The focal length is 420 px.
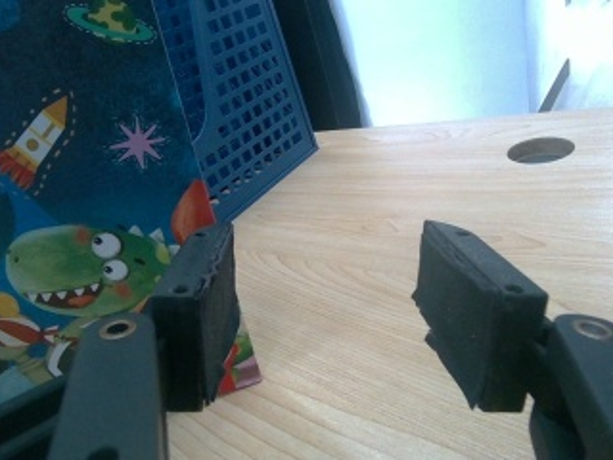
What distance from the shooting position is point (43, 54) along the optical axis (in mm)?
160

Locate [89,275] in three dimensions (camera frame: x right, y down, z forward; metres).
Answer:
(-0.101, 0.021, 0.189)

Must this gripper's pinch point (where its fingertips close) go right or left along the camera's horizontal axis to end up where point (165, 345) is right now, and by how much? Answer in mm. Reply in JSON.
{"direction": "left", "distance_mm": 29}

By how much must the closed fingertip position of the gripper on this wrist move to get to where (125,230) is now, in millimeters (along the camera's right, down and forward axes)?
(-89, -6, 77)

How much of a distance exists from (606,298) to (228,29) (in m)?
0.383

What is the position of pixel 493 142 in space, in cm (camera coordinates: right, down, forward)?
(17.8, -8.3, 40.2)

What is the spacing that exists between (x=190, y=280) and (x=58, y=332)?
15.7 cm

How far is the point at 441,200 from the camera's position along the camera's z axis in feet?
1.125

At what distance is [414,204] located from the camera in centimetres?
35.2

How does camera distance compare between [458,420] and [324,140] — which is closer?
[458,420]

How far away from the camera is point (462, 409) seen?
0.628ft

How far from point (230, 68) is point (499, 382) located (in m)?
0.410

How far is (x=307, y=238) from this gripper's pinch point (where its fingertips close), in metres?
0.245

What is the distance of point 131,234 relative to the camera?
0.626 feet

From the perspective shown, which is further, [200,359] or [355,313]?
[355,313]

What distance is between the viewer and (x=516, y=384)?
0.237 ft

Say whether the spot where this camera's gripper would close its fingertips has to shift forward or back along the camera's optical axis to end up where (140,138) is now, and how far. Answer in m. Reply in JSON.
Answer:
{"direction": "forward", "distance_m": 0.069}

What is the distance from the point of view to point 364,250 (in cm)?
31.8

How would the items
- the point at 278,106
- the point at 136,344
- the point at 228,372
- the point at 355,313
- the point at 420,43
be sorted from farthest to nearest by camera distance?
the point at 420,43, the point at 278,106, the point at 355,313, the point at 228,372, the point at 136,344

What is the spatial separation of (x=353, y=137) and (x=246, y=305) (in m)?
0.310

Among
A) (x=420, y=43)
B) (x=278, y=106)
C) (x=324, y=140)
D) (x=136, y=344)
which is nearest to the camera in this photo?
(x=136, y=344)

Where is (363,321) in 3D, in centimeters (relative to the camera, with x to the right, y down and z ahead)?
(3.4, 5.6, 25.7)

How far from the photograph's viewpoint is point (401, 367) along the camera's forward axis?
221 millimetres

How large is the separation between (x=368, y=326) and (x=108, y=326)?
0.204 metres

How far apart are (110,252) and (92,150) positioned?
0.047 metres

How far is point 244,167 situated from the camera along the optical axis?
0.445 m
